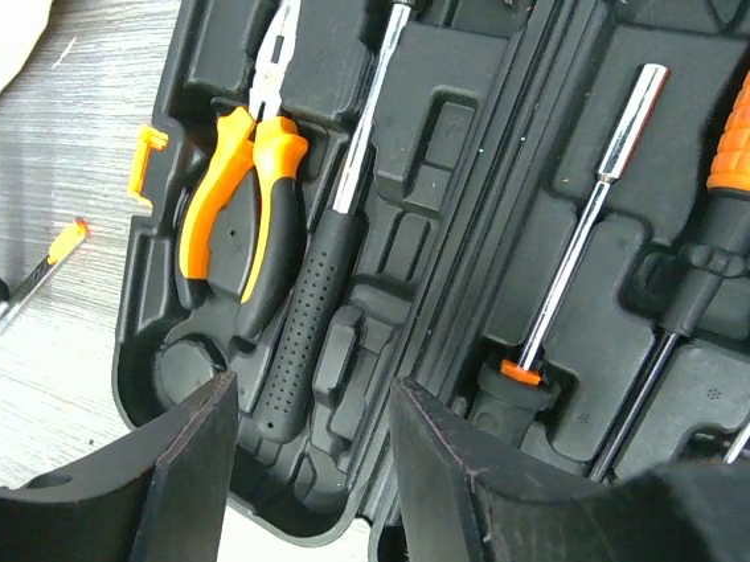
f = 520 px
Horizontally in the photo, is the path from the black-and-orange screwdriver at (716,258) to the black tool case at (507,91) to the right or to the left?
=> left
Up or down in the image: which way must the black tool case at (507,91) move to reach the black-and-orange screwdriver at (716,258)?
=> down
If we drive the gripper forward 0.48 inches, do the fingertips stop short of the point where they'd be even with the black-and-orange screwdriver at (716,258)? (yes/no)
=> yes
